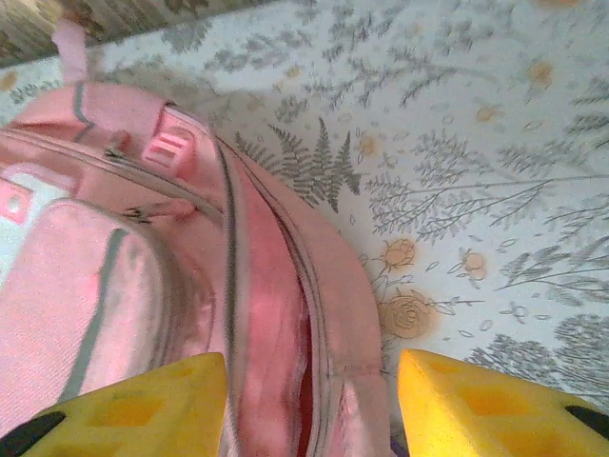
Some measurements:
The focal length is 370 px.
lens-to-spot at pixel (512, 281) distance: 0.21 meters
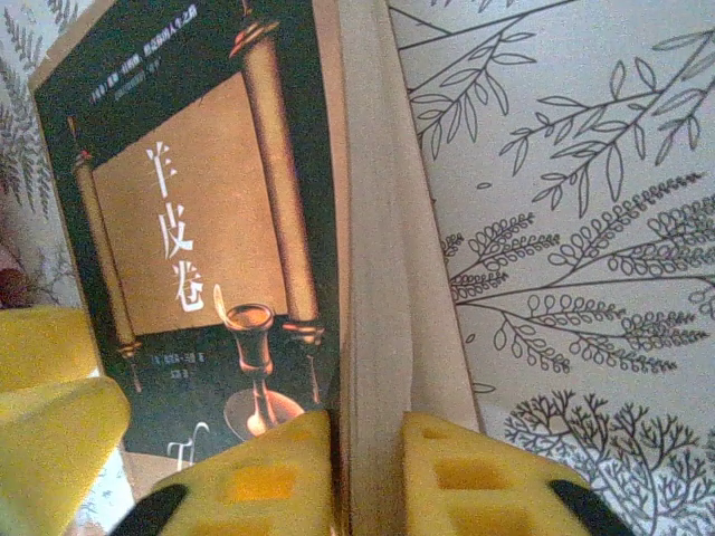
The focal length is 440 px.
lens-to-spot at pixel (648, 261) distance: 0.08 meters
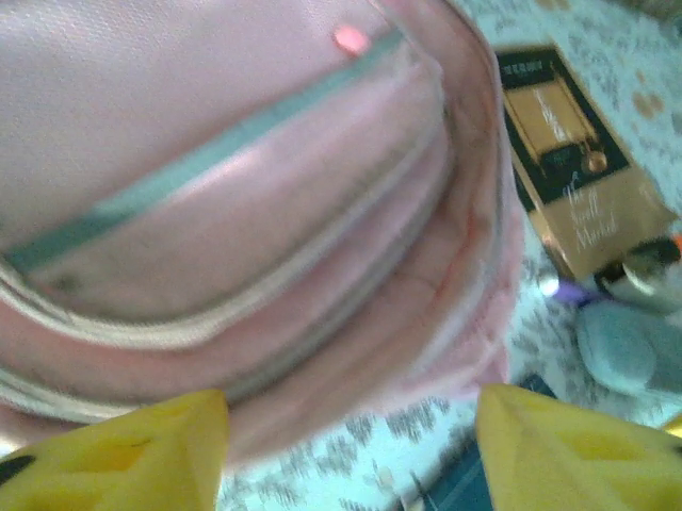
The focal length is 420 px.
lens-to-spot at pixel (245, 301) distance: 0.15 meters
